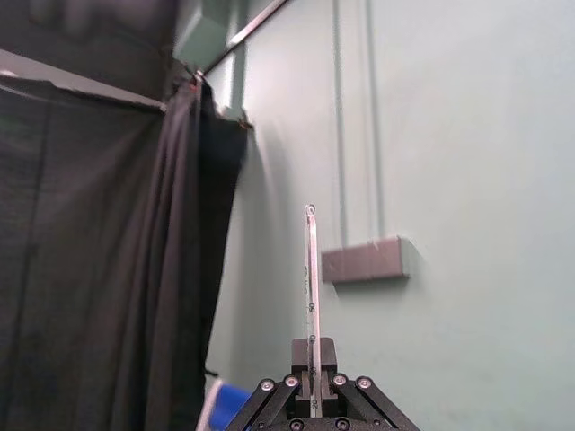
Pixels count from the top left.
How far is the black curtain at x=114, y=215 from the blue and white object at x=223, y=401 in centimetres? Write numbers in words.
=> eighty-nine centimetres
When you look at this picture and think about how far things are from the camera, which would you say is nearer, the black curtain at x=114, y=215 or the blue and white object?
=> the blue and white object
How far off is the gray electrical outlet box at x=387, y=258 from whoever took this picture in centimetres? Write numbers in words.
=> eighty-two centimetres
